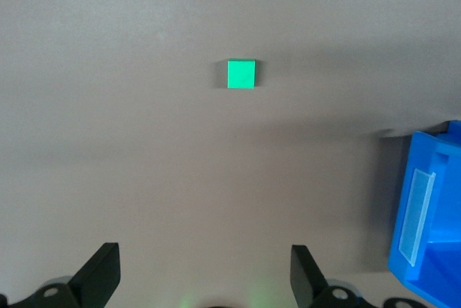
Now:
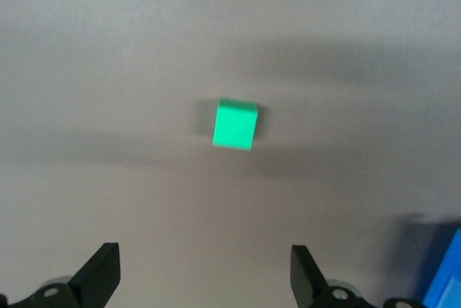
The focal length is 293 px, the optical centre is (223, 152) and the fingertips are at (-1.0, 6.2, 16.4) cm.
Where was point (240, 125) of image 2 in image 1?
[244, 71]
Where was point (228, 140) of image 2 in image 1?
[237, 83]
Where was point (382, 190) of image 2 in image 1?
[357, 113]
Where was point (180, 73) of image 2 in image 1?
[199, 44]
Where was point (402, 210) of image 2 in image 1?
[376, 128]
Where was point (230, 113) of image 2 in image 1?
[237, 63]
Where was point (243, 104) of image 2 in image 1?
[245, 59]
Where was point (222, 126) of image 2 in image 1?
[232, 74]
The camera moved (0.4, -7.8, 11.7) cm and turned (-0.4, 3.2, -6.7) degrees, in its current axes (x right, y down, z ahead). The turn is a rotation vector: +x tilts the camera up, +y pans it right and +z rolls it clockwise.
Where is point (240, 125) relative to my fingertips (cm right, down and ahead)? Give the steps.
Same point in image 1: (244, 71)
Lens distortion: small
With the camera's turn undone = (244, 71) rotated by (0.4, -3.2, 6.7) degrees = (237, 71)
Disparity in y = 71 − 125 = -54 px
Pixels from centre = 71 − 152 = -81 px
Depth = (focal length × move down − pixels from centre × move ahead) ÷ disparity = (293 × (-7.8) − (-81) × 11.7) ÷ (-54) = (-2285.4 − (-947.7)) ÷ (-54) = -1337.7 ÷ (-54) = 24.8 cm
Right of the camera = (x − centre x) × depth ÷ focal length = (240 − 223) × 24.8 ÷ 293 = 1.4 cm
Down from the camera = (y − centre y) × depth ÷ focal length = (125 − 152) × 24.8 ÷ 293 = -2.3 cm
From the fingertips = (right, down, depth) − fingertips = (1.4, -2.3, 24.8) − (-1.0, 6.2, 16.4) = (2.4, -8.5, 8.4) cm
Between the fingers? no
